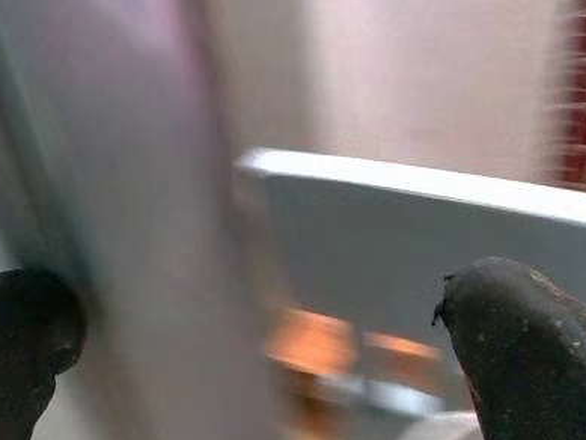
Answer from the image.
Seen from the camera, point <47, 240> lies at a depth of 86 millimeters.
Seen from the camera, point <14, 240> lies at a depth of 85 millimeters.
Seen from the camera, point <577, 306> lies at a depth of 80 millimeters.
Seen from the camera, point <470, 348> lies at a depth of 96 millimeters.
